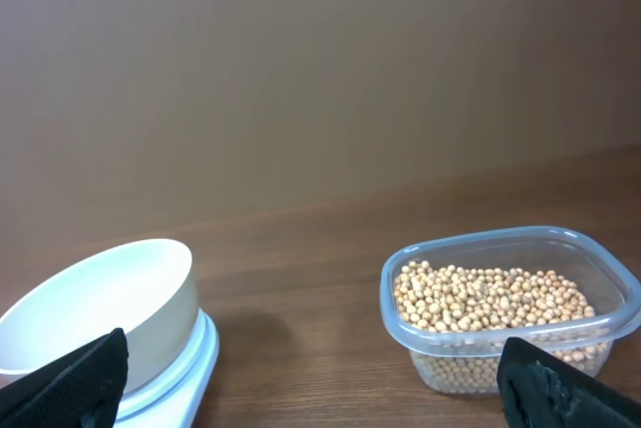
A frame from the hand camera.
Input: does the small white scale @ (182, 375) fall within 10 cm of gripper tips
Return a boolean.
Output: False
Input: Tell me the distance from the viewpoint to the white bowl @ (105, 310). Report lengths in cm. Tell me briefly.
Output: Looks like 38.8 cm.
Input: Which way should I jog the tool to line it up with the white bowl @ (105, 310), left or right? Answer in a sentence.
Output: For the white bowl @ (105, 310), it's left.
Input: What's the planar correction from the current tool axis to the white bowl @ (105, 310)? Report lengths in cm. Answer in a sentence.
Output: Move 21.4 cm to the left and 18.0 cm down.
